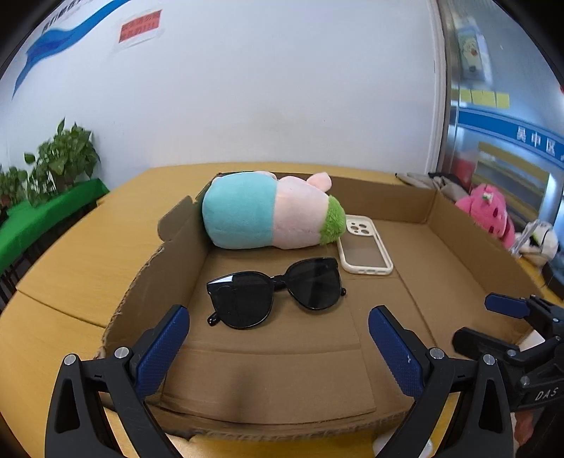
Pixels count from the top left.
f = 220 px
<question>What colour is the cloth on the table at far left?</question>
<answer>Green</answer>
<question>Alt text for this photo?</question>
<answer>An open cardboard box on a table holds a plush toy, sunglasses and a phone case, with gripper fingers in front.</answer>
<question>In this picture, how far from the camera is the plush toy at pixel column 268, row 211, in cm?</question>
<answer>23.6</answer>
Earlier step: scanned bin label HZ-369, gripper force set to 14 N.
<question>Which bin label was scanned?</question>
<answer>HZ-369</answer>
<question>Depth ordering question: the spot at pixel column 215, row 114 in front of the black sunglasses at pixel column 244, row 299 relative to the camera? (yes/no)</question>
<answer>no</answer>
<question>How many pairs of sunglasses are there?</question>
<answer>There is one pair of sunglasses.</answer>
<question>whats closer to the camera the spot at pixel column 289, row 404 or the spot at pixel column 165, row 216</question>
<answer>spot at pixel column 289, row 404</answer>
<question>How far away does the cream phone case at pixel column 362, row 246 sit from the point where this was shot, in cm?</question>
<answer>31.4</answer>
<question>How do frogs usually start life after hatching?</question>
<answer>Most frogs hatch as tadpoles that live in water.</answer>
